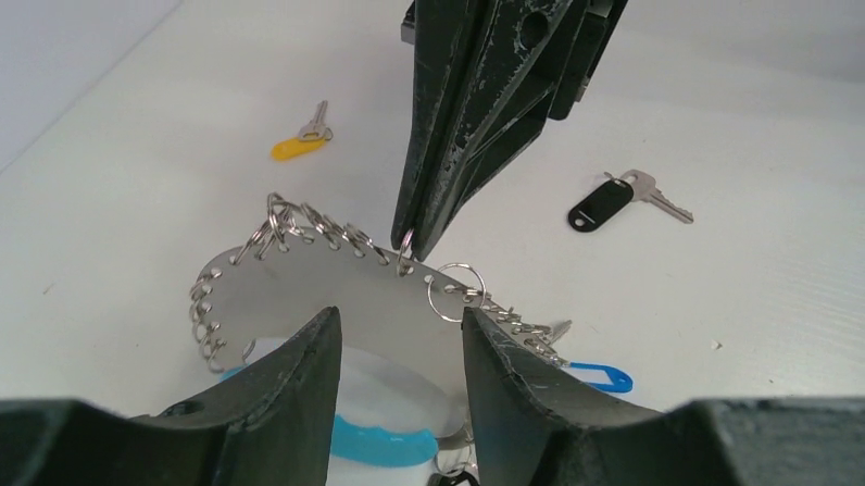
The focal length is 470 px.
Does the yellow-tagged key at (300, 138) lie on the left-hand or right-hand side of the gripper?
left
left or right for the black-tagged key at (617, 199)
right
Work out how far the yellow-tagged key at (300, 138) is from the camera's viewpoint. Use centimetres. Just the number.
39.6
